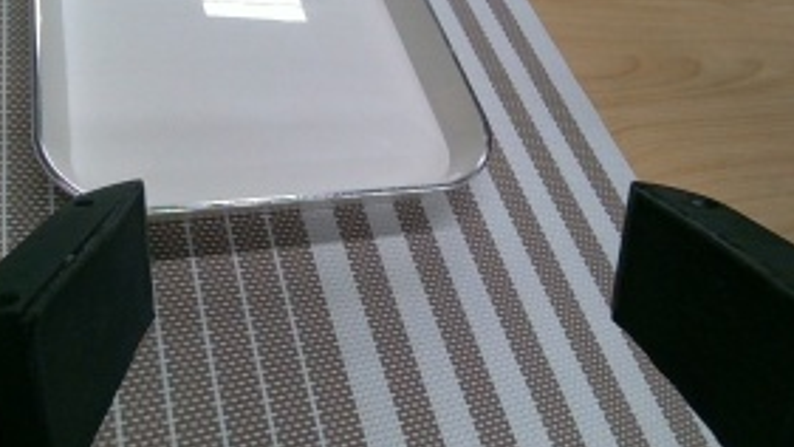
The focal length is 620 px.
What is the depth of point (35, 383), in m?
0.06
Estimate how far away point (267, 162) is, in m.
0.21
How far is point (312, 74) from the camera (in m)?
0.24
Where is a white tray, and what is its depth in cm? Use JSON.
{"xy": [241, 55], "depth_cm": 23.5}
